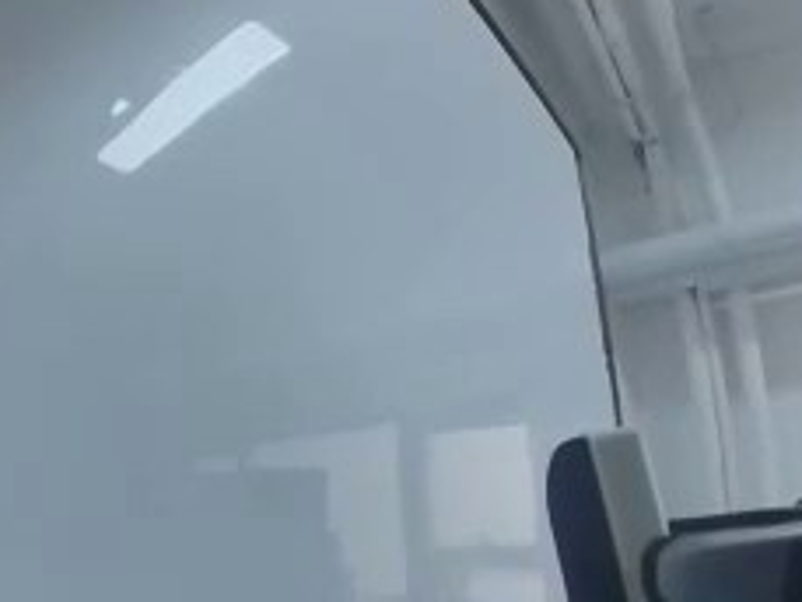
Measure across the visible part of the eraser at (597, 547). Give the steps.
Actual span ≈ 3.4 cm
Endpoints: (559, 556), (658, 534)
Span in pixels = √((658 − 559)² + (556 − 534)²) = 101 px
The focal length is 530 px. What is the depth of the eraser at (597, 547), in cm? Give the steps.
Depth = focal length × actual span / span in pixels = 530 × 3.4 / 101 = 17.8 cm
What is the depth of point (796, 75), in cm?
201.3
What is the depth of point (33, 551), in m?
0.110
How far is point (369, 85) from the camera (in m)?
0.291
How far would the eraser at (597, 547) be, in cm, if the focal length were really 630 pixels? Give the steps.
Depth = focal length × actual span / span in pixels = 630 × 3.4 / 101 = 21.2 cm
